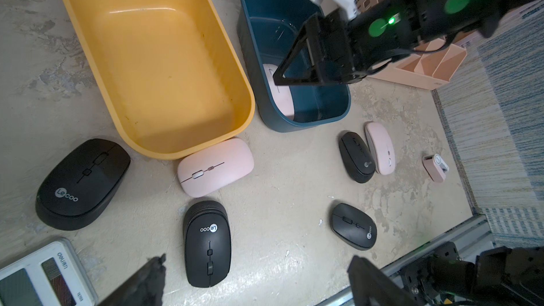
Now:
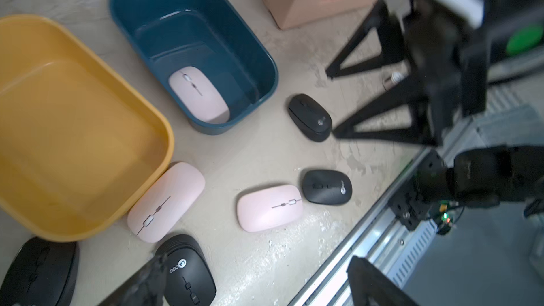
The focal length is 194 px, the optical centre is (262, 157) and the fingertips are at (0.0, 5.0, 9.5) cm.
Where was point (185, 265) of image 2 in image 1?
[215, 231]
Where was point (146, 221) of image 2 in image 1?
[196, 173]
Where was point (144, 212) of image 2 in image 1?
[197, 165]
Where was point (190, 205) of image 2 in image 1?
[234, 180]
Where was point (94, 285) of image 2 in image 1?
[125, 209]
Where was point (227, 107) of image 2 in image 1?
[293, 112]
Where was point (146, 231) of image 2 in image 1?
[191, 183]
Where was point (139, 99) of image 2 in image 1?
[239, 68]
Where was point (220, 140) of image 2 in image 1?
[276, 138]
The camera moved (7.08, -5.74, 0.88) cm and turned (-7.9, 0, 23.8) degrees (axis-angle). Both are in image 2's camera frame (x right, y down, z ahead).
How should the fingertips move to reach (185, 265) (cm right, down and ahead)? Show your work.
In image 1: (215, 231)
Lens distortion: small
With the camera's turn undone = (215, 231) rotated by (7.9, 0, -23.8) degrees = (244, 214)
Disparity in x = 244 - 185 = 59 px
Pixels from centre = 244 - 262 = -18 px
Depth = (focal length * move right - pixels from centre * move ahead) / disparity = (194 * 7.08 - (-18) * 0.88) / 59 = (1373.52 - (-15.84)) / 59 = 1389.36 / 59 = 23.5 cm
Right of the camera ~ -9.4 cm
Down from the camera ~ 12.3 cm
Offset = (right, down, depth) - fingertips = (-9.4, 12.3, 23.5) - (0.0, 5.0, 9.5) = (-9.4, 7.3, 14.0) cm
Between the fingers? no
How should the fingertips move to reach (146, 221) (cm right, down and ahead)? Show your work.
In image 1: (196, 173)
Lens distortion: small
With the camera's turn undone = (196, 173) rotated by (7.9, 0, -23.8) degrees = (203, 172)
Disparity in x = 203 - 146 = 57 px
Pixels from centre = 203 - 262 = -59 px
Depth = (focal length * move right - pixels from centre * move ahead) / disparity = (194 * 7.08 - (-59) * 0.88) / 57 = (1373.52 - (-51.92)) / 57 = 1425.44 / 57 = 25.0 cm
Right of the camera ~ -15.0 cm
Down from the camera ~ 7.7 cm
Offset = (right, down, depth) - fingertips = (-15.0, 7.7, 25.0) - (0.0, 5.0, 9.5) = (-15.0, 2.7, 15.5) cm
Between the fingers? no
